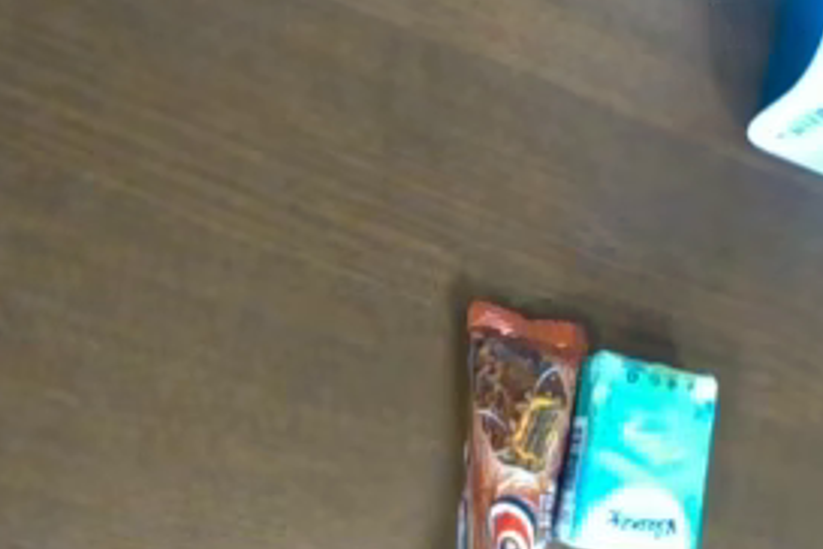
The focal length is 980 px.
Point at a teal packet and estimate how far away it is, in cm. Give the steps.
Position in the image: (643, 417)
Endpoints: (571, 447), (705, 469)
Apparent size = √((705 - 571)² + (469 - 447)²) = 136 px
Actual size ≈ 5.3 cm
Distance = focal length × actual size / apparent size = 980 × 5.3 / 136 = 38.2 cm
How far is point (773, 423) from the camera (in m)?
0.433
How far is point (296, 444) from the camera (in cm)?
37.1
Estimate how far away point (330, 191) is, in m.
0.385
